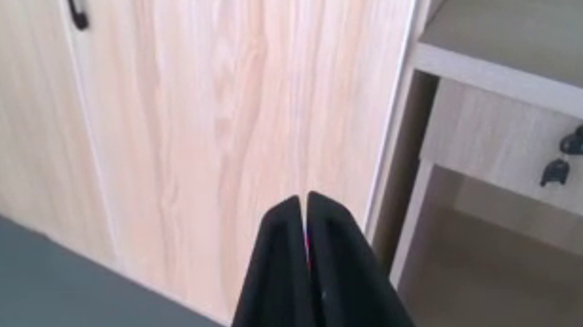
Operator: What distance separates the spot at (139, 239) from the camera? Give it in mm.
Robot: 1003mm
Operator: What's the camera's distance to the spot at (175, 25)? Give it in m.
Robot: 0.714m
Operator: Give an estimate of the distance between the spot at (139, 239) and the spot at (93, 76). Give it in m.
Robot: 0.299m
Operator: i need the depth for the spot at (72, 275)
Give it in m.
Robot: 1.135m
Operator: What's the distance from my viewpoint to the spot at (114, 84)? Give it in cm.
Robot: 81.1cm
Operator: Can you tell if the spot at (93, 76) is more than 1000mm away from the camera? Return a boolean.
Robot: false
